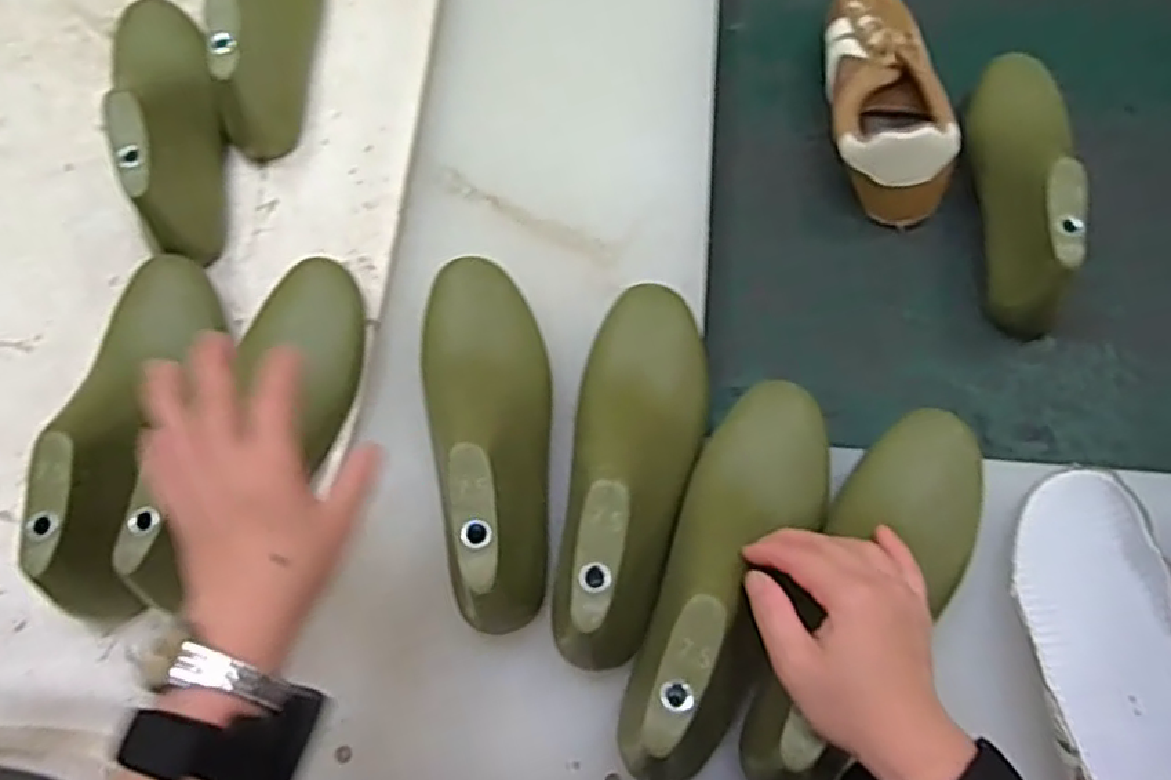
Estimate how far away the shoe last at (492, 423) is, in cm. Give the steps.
Edge pixels: (469, 257), (516, 631)
Actual size ≈ 22.8 cm
Size in pixels = √((516 - 469)² + (631 - 257)²) = 377 px
Focal length ≈ 860 px
Distance = focal length × actual size / size in pixels = 860 × 22.8 / 377 = 52.0 cm
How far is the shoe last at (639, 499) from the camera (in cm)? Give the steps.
Edge pixels: (658, 283), (602, 669)
Actual size ≈ 23.1 cm
Size in pixels = √((658 - 602)² + (669 - 283)²) = 390 px
Distance = focal length × actual size / size in pixels = 860 × 23.1 / 390 = 50.9 cm
